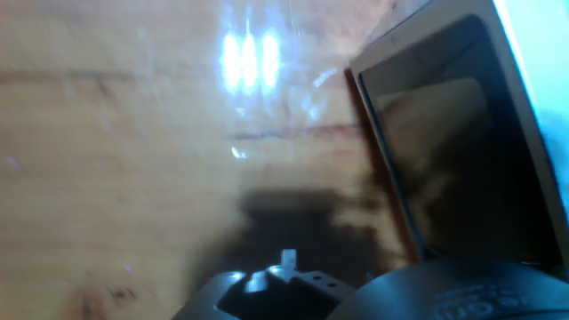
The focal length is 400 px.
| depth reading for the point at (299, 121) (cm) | 41.7 |
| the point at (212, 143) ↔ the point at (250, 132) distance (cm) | 4.0 |
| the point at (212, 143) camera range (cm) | 41.3 |
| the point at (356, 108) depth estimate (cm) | 42.0 |
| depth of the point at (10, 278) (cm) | 40.8 |
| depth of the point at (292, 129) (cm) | 41.7 |
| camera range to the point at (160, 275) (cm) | 42.3 |
